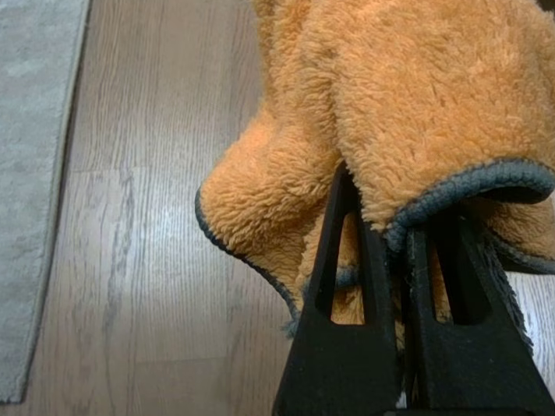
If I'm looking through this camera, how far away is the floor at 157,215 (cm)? 79.5 cm
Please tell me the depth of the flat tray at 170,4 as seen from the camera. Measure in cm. not visible
